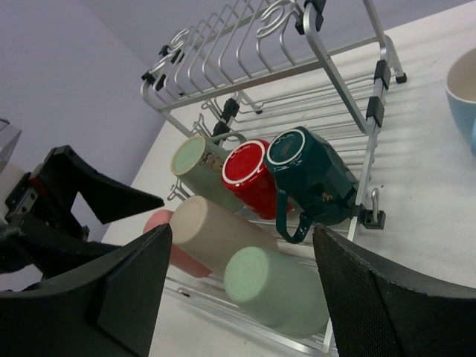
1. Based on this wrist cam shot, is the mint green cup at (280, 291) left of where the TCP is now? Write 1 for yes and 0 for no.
0
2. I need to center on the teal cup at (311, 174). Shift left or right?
right
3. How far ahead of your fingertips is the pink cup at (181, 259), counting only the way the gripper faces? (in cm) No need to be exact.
approximately 10 centimetres
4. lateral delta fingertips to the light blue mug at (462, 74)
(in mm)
223 millimetres right
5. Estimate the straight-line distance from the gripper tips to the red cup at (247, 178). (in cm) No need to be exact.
approximately 21 centimetres
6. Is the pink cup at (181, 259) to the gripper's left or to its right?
left
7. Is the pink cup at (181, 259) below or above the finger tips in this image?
below
